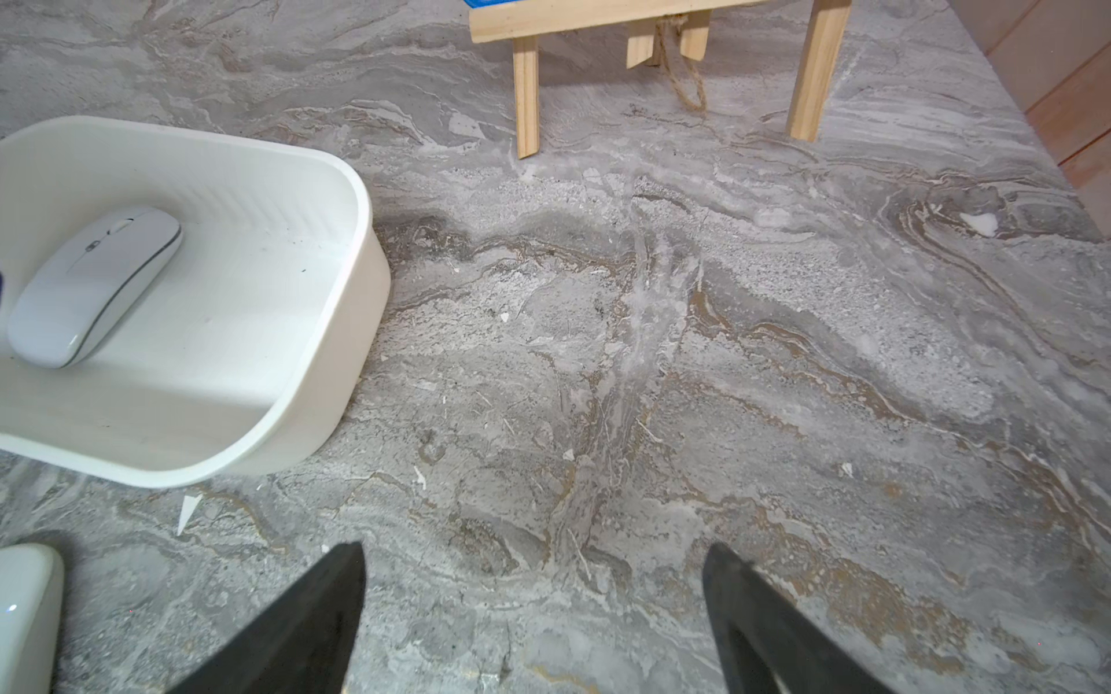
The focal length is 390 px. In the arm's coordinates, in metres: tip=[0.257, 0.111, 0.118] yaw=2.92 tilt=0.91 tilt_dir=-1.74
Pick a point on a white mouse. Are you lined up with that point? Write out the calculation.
White mouse: pixel (91, 282)
Where the gripper would land if it went straight down: (550, 552)
Gap right in the image ≈ -0.277 m
Gap up in the image ≈ 0.136 m
Image right, in the arm's axes = (cos(yaw), sin(yaw)) = (cos(2.92), sin(2.92)) = (-0.976, 0.220)
Image up, in the arm's axes = (-sin(yaw), cos(yaw)) = (-0.220, -0.976)
Move = gap right × image right + gap up × image up = -0.277 × (-0.976, 0.220) + 0.136 × (-0.220, -0.976) = (0.240, -0.194) m
Goal = tip + move = (0.257, 0.111) + (0.240, -0.194) = (0.497, -0.083) m
Length of the move = √(0.240² + (-0.194)²) = 0.309 m
Lined up (within 0.02 m)? 0.309 ≥ 0.02, so no
